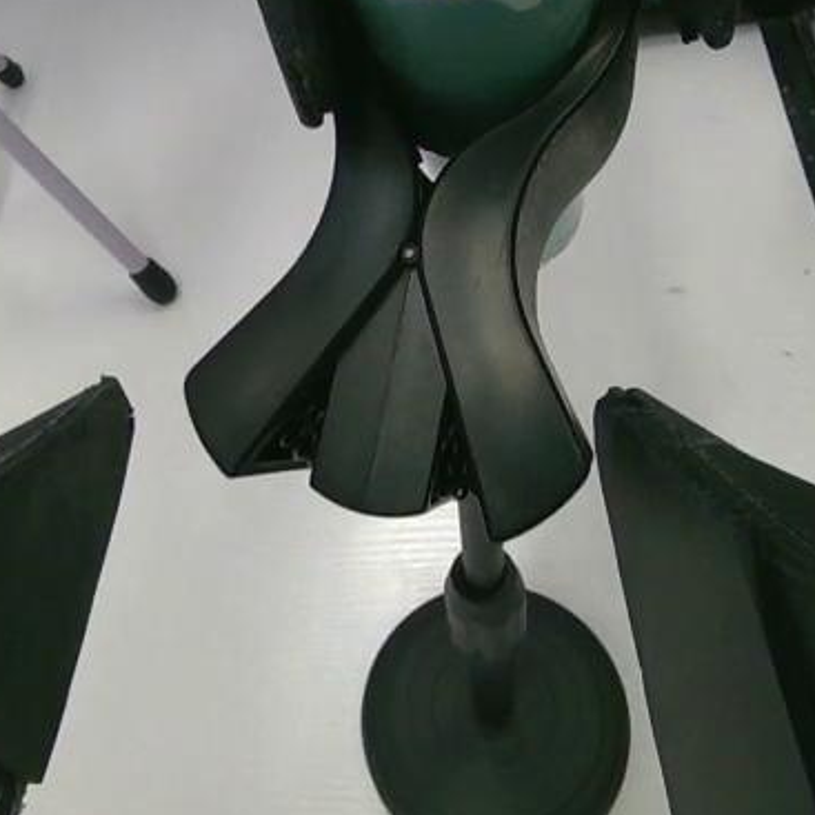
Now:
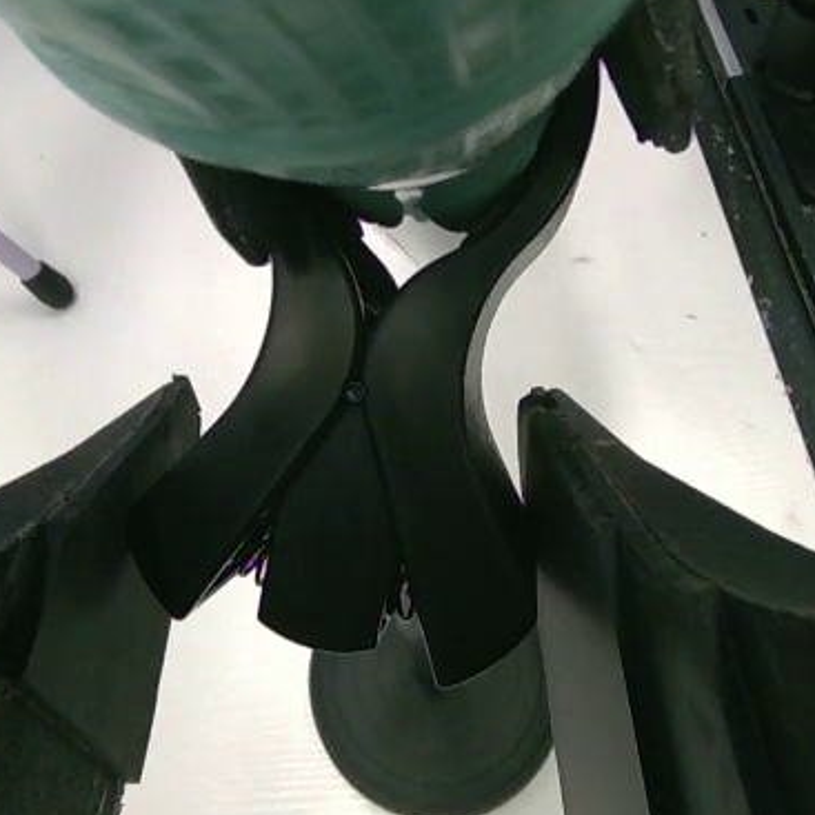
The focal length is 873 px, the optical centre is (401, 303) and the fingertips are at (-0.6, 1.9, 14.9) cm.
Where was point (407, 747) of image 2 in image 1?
[459, 785]
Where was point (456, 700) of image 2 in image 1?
[513, 738]
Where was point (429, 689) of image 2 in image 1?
[485, 722]
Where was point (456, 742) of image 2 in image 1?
[510, 786]
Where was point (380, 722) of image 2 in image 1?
[432, 756]
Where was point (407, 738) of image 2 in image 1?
[459, 775]
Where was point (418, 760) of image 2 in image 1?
[470, 800]
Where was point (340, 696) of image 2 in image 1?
[393, 722]
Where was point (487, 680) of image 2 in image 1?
[545, 720]
